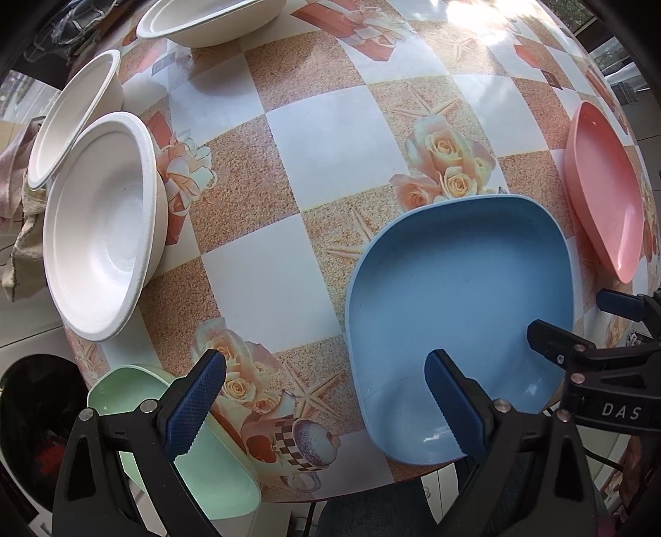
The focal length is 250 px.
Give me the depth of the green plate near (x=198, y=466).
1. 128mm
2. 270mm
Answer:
1.
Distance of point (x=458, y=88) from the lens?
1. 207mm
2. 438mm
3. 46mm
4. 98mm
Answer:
4.
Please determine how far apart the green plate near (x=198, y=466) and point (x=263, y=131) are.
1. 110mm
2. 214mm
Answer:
2.
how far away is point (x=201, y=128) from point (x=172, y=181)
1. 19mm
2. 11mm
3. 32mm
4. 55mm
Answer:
3.
